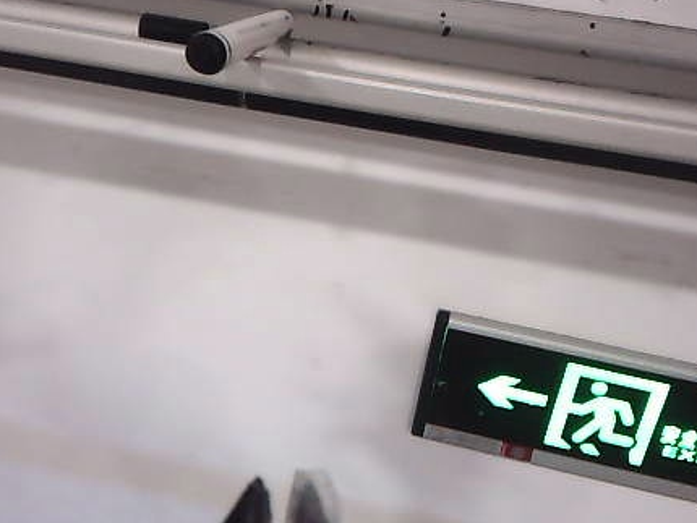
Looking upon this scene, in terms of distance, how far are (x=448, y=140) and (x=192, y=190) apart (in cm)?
14.9

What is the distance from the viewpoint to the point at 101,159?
422 mm

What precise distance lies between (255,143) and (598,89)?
18.1 cm

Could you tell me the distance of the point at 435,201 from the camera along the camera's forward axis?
0.406m

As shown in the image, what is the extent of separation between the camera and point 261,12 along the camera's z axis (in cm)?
37.0

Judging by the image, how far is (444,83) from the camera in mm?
356

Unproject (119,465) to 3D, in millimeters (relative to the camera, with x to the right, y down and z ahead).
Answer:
(-163, 145, 536)

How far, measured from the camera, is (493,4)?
35.5 cm

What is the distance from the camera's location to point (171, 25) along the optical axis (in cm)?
35.6

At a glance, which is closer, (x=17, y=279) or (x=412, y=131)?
(x=412, y=131)

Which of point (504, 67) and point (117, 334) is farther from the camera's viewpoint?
point (117, 334)

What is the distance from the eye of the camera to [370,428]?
1.599 feet

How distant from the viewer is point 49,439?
0.530m

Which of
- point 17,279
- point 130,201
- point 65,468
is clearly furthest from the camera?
point 65,468

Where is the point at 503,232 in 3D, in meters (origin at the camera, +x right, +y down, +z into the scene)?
(0.086, -0.016, 0.409)

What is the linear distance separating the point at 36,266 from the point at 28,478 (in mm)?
180

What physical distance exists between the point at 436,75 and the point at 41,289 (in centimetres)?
28.7

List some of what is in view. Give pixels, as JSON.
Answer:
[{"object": "black exit sign", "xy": [611, 415]}]
